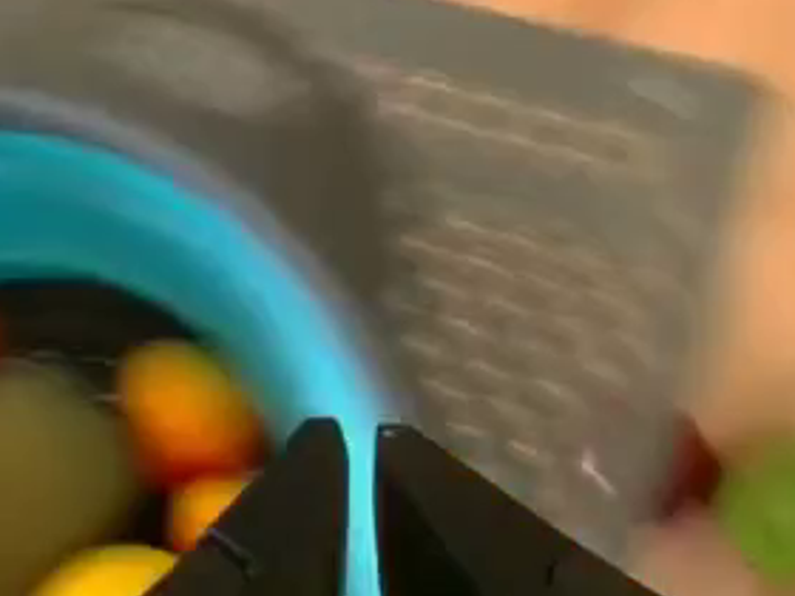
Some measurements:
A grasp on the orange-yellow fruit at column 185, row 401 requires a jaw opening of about 1 in.
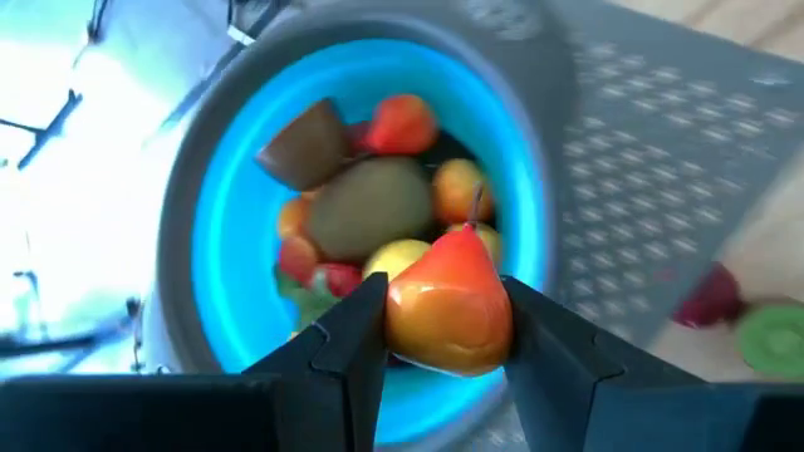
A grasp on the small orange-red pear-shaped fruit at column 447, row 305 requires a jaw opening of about 1 in.
